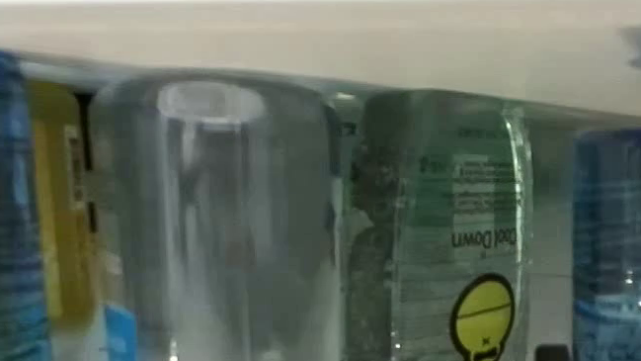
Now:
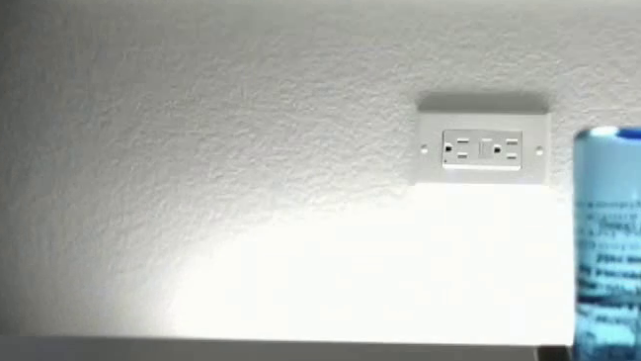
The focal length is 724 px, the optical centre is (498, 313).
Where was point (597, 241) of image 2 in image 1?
moved
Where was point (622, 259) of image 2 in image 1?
moved
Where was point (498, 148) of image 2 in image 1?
out of view
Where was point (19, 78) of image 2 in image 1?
out of view
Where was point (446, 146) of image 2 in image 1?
out of view
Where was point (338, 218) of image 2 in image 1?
out of view
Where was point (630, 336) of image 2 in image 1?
moved
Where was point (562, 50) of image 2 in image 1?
out of view
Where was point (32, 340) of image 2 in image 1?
out of view
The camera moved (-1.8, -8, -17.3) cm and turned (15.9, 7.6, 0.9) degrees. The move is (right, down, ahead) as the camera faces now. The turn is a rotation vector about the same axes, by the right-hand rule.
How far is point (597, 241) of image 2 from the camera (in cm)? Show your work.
Same point in image 1: it moved, so can't triangulate
Depth by eye ≈ 14.8 cm
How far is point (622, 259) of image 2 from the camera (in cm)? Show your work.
Same point in image 1: it moved, so can't triangulate
Depth by eye ≈ 14.6 cm
